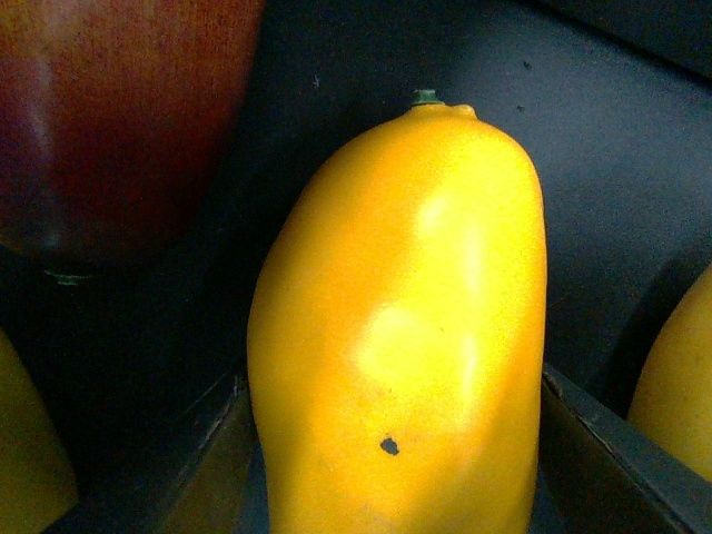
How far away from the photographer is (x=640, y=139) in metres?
0.112

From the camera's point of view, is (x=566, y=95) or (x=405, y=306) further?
(x=566, y=95)

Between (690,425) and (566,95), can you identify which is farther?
(566,95)

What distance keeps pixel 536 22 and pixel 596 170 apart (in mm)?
41

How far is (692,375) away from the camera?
0.084 meters

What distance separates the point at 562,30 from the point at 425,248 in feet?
0.274

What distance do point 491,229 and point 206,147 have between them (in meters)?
0.058

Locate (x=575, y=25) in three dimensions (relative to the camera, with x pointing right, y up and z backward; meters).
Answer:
(0.056, 0.064, -0.113)

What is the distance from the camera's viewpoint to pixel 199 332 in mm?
123

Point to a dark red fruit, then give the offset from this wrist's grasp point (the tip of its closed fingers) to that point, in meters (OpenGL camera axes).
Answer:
(112, 124), offset (-0.049, 0.048, 0.026)

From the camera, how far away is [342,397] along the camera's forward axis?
2.80 inches

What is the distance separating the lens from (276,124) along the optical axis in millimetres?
122

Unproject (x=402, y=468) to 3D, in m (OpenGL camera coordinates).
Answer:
(0.007, -0.031, -0.070)

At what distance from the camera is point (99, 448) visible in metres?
0.126

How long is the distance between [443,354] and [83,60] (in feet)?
0.238

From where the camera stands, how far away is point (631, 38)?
109mm

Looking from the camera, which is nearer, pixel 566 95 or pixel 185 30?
pixel 185 30

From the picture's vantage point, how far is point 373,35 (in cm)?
11.9
